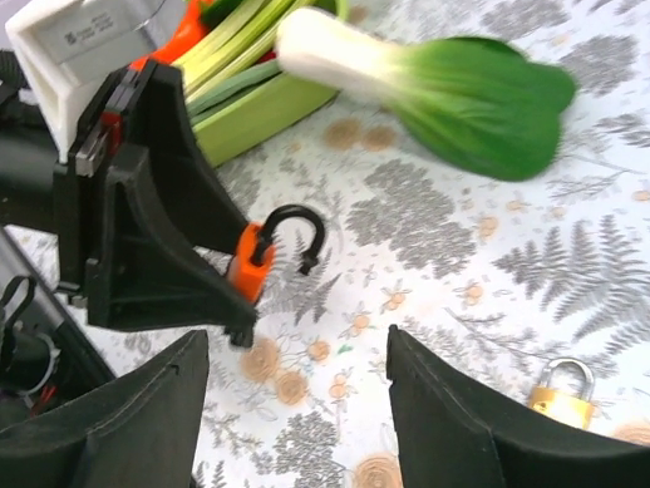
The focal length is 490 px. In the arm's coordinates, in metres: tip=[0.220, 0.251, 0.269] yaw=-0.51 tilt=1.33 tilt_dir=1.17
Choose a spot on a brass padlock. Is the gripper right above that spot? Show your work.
Brass padlock: pixel (572, 410)
Spot straight below the gripper: (440, 436)
Gap right in the image ≈ 0.088 m
Gap up in the image ≈ 0.010 m
Image right, in the arm's axes = (cos(yaw), sin(yaw)) = (cos(-0.51), sin(-0.51)) = (0.873, -0.488)
Image up, in the arm's axes = (-sin(yaw), cos(yaw)) = (0.488, 0.873)
Move = gap right × image right + gap up × image up = 0.088 × (0.873, -0.488) + 0.010 × (0.488, 0.873) = (0.082, -0.034) m
New position = tip + move = (0.220, 0.251) + (0.082, -0.034) = (0.302, 0.217) m
Distance to move = √(0.082² + (-0.034)²) = 0.089 m
Lined up (within 0.02 m)? 0.089 ≥ 0.02, so no
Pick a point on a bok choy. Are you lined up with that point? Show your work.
Bok choy: pixel (483, 106)
Spot straight below the gripper: (440, 436)
Gap right in the image ≈ 0.070 m
Gap up in the image ≈ 0.233 m
Image right, in the arm's axes = (cos(yaw), sin(yaw)) = (cos(-0.51), sin(-0.51)) = (0.873, -0.488)
Image up, in the arm's axes = (-sin(yaw), cos(yaw)) = (0.488, 0.873)
Move = gap right × image right + gap up × image up = 0.070 × (0.873, -0.488) + 0.233 × (0.488, 0.873) = (0.175, 0.169) m
New position = tip + move = (0.220, 0.251) + (0.175, 0.169) = (0.395, 0.420) m
Distance to move = √(0.175² + 0.169²) = 0.243 m
Lined up (within 0.02 m)? 0.243 ≥ 0.02, so no
